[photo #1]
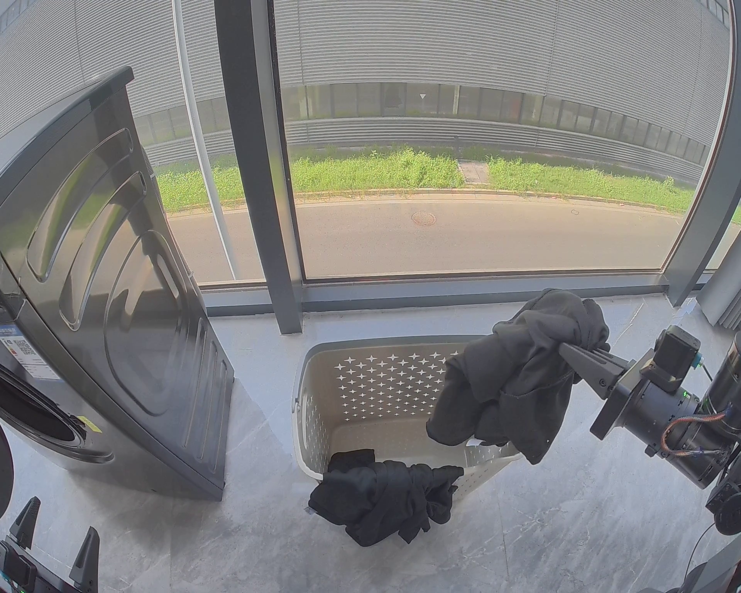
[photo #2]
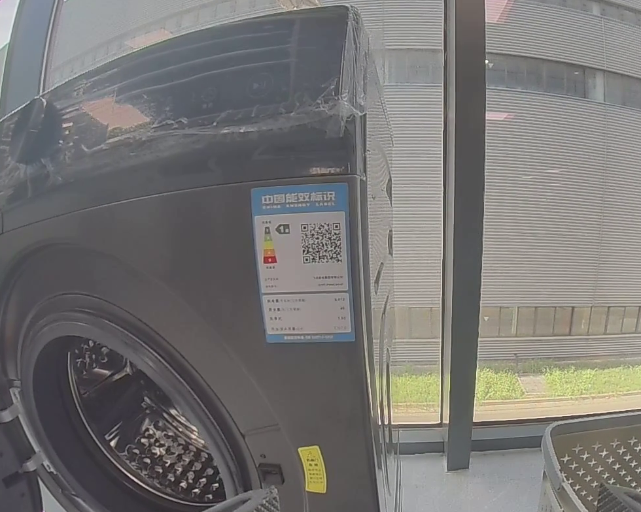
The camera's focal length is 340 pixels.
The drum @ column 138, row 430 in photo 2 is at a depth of 529 mm.
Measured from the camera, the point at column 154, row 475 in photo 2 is 473 mm away.
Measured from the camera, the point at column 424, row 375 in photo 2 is 874 mm away.
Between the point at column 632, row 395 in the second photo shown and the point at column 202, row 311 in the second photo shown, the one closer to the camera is the point at column 202, row 311 in the second photo shown.
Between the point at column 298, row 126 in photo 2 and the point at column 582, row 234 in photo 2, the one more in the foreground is the point at column 298, row 126 in photo 2.
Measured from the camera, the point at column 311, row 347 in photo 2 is 249 mm away.
